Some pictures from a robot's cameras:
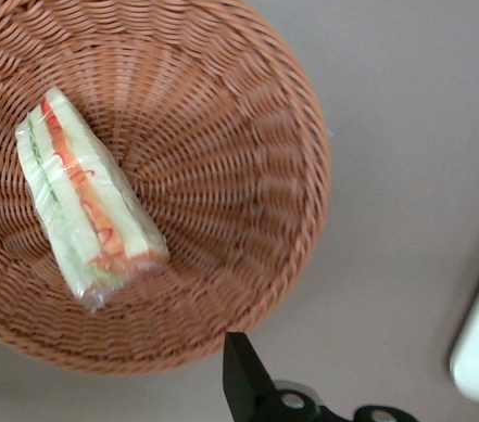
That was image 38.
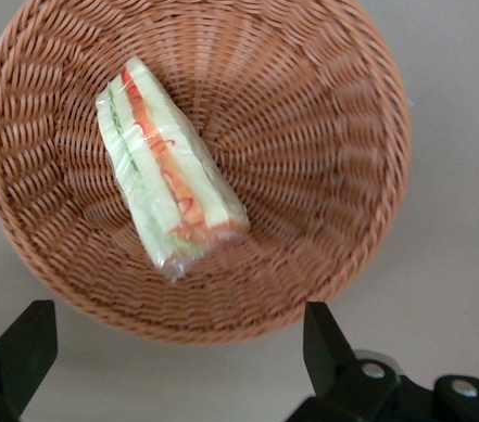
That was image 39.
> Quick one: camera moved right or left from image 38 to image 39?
Left
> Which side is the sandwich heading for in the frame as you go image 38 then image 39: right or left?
Right
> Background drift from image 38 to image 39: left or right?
Right
